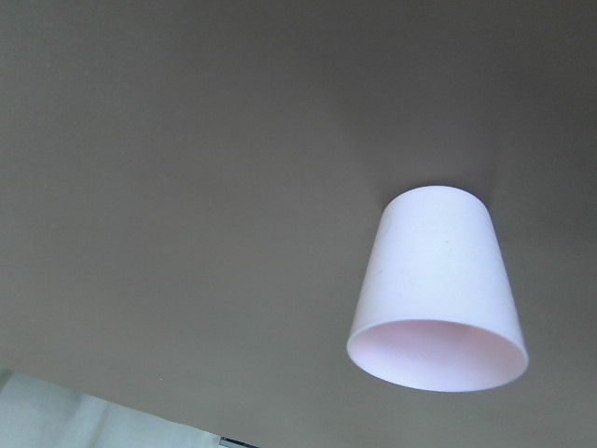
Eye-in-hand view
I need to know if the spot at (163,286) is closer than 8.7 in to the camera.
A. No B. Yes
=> A
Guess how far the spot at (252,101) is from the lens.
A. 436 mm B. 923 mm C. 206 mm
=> C
